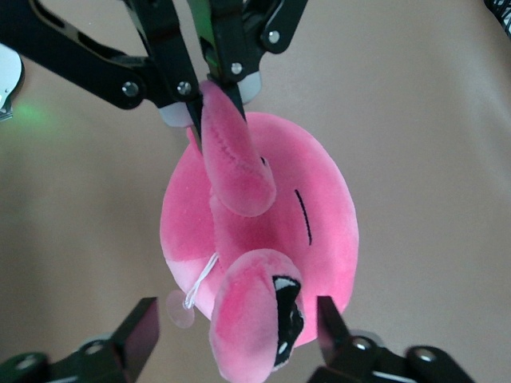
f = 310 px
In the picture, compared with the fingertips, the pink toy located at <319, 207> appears higher.
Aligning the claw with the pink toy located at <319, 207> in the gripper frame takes 0.049 m right and 0.047 m up.
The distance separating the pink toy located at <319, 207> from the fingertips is 0.075 m.
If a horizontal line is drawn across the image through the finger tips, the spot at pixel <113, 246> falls above it.
